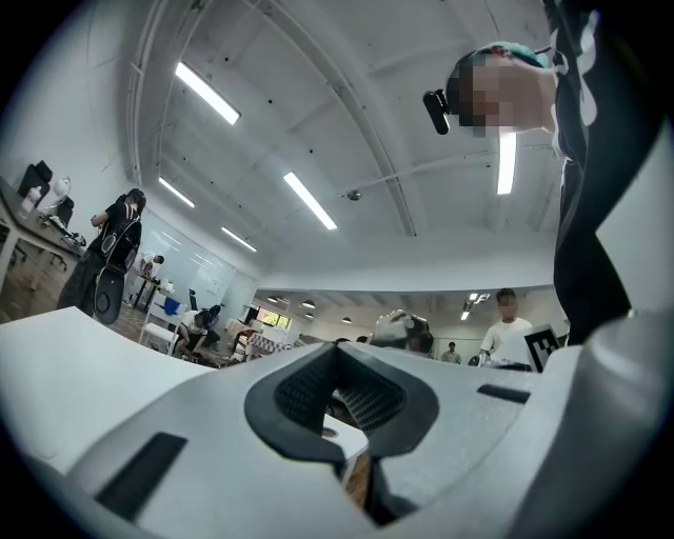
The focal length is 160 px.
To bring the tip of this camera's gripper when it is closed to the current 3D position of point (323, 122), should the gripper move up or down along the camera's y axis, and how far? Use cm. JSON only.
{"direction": "up", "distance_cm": 216.8}

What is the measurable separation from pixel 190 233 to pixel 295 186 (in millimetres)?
4263

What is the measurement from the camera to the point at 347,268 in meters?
3.711

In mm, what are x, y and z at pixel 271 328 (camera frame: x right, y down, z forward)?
(-1096, 1063, 2488)

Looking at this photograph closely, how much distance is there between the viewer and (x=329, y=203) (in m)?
3.289

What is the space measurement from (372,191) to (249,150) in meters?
2.508

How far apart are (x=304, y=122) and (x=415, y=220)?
8.474 ft

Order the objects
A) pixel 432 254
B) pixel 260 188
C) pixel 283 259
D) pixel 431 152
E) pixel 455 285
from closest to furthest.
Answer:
pixel 431 152 < pixel 455 285 < pixel 432 254 < pixel 260 188 < pixel 283 259

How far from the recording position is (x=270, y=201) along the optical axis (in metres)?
3.628

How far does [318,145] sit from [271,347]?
334.5 cm

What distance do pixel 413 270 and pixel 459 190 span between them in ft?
5.317

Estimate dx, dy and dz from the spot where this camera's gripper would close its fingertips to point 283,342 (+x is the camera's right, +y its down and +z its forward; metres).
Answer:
(-0.841, 1.173, 2.233)

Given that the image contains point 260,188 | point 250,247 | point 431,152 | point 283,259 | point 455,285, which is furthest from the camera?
point 283,259

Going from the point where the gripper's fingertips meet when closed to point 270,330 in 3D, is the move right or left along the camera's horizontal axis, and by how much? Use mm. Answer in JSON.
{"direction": "left", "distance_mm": 1123}

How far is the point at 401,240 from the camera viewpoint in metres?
3.204

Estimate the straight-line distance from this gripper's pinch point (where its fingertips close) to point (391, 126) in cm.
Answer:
256.0

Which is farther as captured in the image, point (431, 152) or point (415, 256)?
point (415, 256)

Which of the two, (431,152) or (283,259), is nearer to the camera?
(431,152)

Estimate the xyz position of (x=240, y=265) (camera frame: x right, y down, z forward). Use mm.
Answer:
(-3381, -30, 5160)

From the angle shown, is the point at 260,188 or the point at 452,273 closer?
the point at 452,273

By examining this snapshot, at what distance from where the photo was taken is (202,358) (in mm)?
2006

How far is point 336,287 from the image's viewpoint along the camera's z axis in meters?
3.638

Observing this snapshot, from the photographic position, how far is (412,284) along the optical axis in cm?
271.2

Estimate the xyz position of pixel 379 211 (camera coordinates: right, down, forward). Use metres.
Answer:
(0.900, -1.141, 3.084)

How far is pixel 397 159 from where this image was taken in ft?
6.654

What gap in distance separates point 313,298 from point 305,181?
14.740 ft

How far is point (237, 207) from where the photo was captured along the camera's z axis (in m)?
4.075
